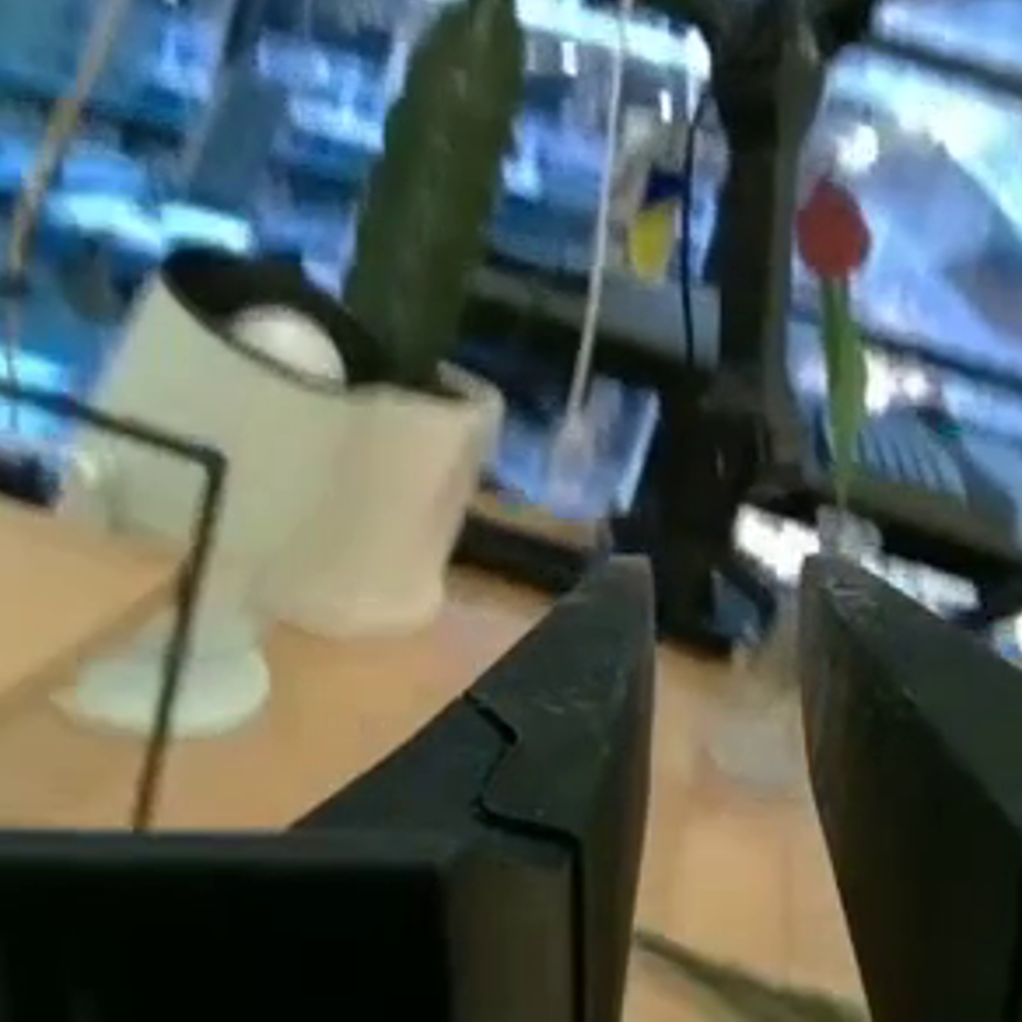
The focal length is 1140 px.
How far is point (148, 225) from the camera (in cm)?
216.4
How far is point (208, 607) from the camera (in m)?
0.493
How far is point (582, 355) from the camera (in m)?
1.130
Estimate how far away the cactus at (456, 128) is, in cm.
60.7
